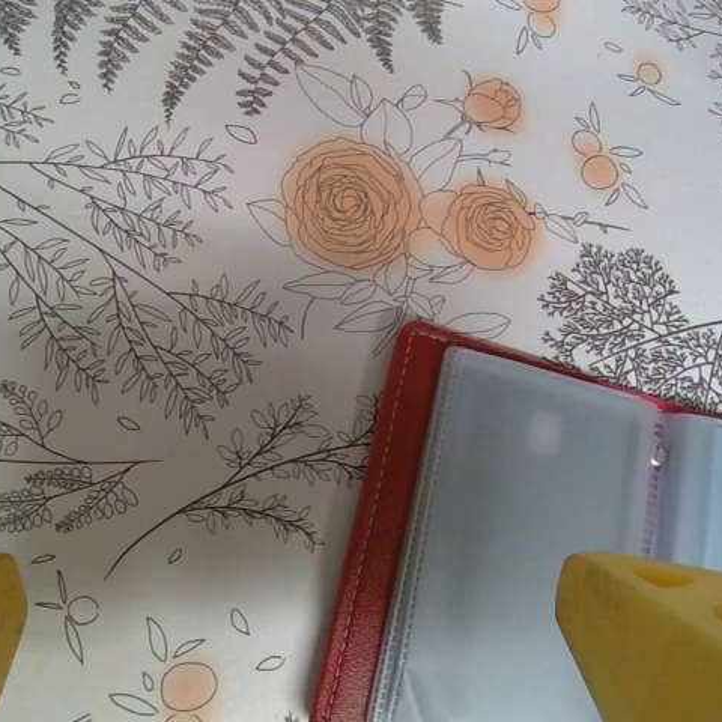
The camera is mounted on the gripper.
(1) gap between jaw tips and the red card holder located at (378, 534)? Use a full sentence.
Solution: The red card holder lies roughly 5.9 cm from the fingertips.
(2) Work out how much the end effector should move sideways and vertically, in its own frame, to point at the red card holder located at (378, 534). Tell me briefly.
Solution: Move 1.8 cm to the right and 3.3 cm down.
